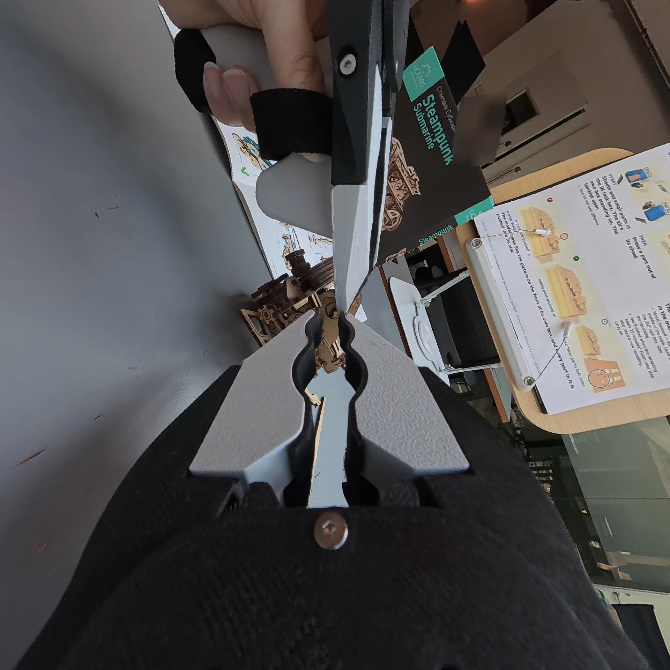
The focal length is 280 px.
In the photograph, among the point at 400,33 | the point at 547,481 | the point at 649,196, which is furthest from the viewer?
the point at 547,481

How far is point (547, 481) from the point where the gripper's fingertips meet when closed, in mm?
5825

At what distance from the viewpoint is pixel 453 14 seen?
474.6 centimetres

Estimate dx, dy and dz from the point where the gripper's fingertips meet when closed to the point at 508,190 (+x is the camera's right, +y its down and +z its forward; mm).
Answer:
(244, -189, 240)

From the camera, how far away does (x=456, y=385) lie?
3424mm

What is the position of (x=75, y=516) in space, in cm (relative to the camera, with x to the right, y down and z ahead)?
(-9.7, 6.8, 10.5)

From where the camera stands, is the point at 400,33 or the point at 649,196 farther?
the point at 649,196

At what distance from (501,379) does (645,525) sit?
3.487 m

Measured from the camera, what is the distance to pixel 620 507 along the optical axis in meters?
3.335

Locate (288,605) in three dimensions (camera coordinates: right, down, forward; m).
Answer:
(-0.007, 0.040, 0.042)

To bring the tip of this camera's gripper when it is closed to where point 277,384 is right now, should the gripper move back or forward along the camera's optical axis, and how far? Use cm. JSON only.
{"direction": "back", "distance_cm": 6.6}

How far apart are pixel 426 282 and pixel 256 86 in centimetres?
133.1

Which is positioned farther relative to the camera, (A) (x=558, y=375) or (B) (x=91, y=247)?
(A) (x=558, y=375)

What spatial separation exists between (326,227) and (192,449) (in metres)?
0.110

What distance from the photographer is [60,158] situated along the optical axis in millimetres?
137

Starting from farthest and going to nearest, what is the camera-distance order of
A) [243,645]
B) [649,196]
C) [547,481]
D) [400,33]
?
1. [547,481]
2. [649,196]
3. [400,33]
4. [243,645]

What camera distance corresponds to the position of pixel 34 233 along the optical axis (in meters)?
0.120

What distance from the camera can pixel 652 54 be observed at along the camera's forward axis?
2979 mm

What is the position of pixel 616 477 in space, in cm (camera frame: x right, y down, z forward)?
(337.0, 170.9, 337.0)

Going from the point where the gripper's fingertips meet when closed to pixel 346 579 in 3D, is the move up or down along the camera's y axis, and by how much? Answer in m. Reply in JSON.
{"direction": "down", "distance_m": 0.052}

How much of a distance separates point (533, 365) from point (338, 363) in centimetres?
31.3

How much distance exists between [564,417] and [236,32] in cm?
46.7

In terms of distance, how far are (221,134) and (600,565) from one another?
557.0cm

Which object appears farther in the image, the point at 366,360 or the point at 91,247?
the point at 91,247

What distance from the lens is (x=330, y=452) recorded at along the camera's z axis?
22.8cm

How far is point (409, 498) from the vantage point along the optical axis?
2.28 inches

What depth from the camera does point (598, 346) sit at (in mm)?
349
